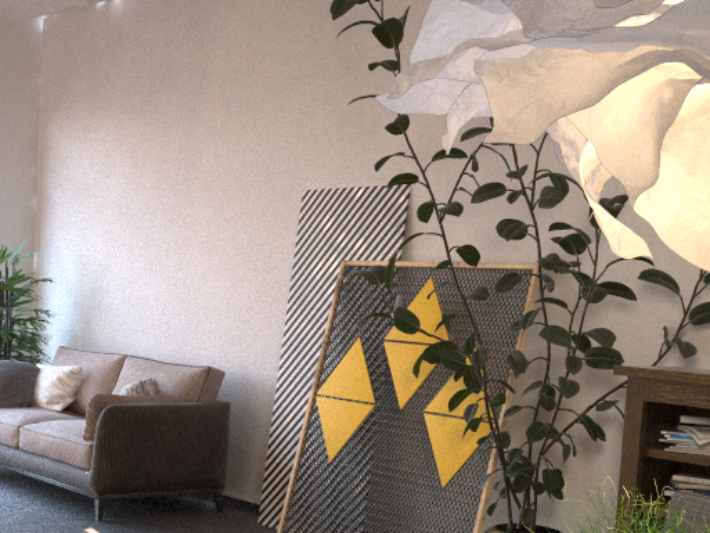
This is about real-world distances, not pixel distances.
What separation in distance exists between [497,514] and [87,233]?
4.76 m

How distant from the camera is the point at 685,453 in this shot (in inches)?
190

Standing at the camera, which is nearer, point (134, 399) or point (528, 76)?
point (528, 76)

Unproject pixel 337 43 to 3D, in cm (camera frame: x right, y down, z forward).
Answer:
(-11, -128, 732)

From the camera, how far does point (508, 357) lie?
5172 mm

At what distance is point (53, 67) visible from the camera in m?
10.2

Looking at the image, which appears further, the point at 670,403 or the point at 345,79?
the point at 345,79

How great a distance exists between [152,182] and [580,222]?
3.98 metres

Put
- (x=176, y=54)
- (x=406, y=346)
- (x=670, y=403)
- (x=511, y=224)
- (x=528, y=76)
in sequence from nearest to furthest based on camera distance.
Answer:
(x=528, y=76) → (x=670, y=403) → (x=511, y=224) → (x=406, y=346) → (x=176, y=54)

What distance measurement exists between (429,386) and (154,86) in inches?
148

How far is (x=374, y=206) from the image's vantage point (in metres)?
6.93

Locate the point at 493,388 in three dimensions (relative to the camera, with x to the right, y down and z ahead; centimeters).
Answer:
(70, 61, 614)

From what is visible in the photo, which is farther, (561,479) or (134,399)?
(134,399)

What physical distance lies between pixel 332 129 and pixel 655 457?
10.4ft

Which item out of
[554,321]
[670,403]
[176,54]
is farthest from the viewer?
[176,54]

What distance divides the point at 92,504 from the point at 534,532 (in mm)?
3229

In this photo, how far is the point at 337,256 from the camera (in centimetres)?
711

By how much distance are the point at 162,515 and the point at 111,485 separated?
1.49 ft

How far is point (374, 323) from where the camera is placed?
263 inches

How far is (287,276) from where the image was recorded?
297 inches

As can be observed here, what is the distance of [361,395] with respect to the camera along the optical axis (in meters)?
6.57

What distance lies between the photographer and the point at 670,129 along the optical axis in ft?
6.80

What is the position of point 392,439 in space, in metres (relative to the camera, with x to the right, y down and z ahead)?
(0.19, 0.90, 6.30)
